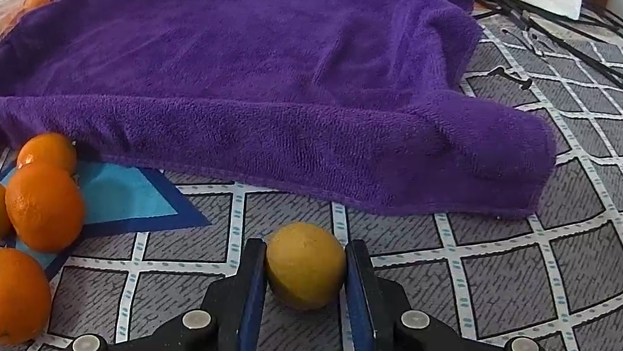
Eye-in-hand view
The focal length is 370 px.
Prompt: Distance of the yellow lemon @ (305,264) relative to the purple towel @ (262,73)? Tell me briefly.
Response: Just about 0.138 metres.

Prompt: What width must the gripper clear to close on the yellow lemon? Answer in a sentence.
Response: It measures about 0.023 metres.

Prompt: Give the depth of the yellow lemon relative to the camera. Answer in a sentence.
Response: The depth is 0.101 metres.

